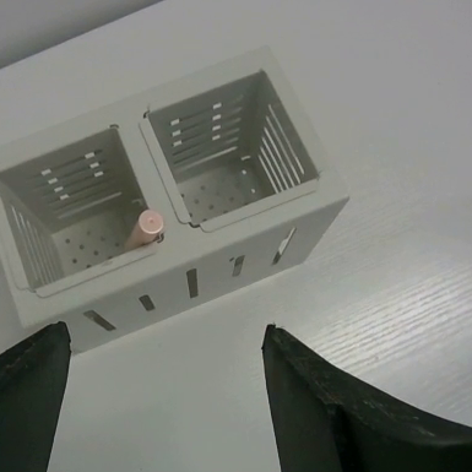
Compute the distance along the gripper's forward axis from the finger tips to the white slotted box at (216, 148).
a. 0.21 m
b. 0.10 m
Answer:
a
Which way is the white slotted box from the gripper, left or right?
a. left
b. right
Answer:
b
